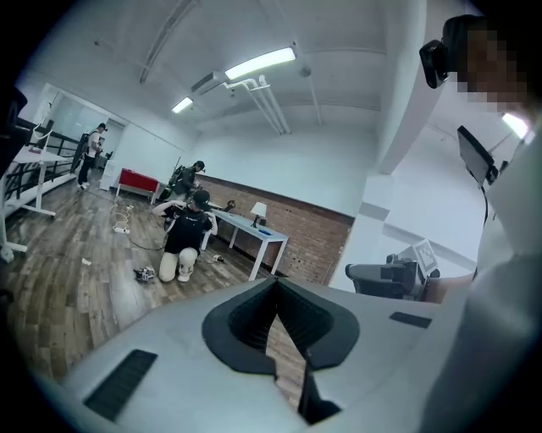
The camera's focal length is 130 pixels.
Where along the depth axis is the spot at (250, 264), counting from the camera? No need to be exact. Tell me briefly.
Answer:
The camera is separated from the spot at (250, 264) by 231cm.
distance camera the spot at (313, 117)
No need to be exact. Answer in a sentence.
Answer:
The camera's distance to the spot at (313, 117) comes out to 217cm.
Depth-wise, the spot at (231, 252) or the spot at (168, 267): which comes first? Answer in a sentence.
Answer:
Between the spot at (231, 252) and the spot at (168, 267), the one more in the foreground is the spot at (168, 267).
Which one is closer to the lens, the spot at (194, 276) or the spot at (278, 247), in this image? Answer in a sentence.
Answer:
Comparing how far the spot at (194, 276) and the spot at (278, 247) are from the camera, the nearer is the spot at (194, 276).
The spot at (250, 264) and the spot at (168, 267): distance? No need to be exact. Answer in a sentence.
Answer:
From the spot at (250, 264) to the spot at (168, 267) it is 147cm.
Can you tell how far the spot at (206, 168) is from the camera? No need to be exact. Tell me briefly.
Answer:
The camera is separated from the spot at (206, 168) by 357cm.
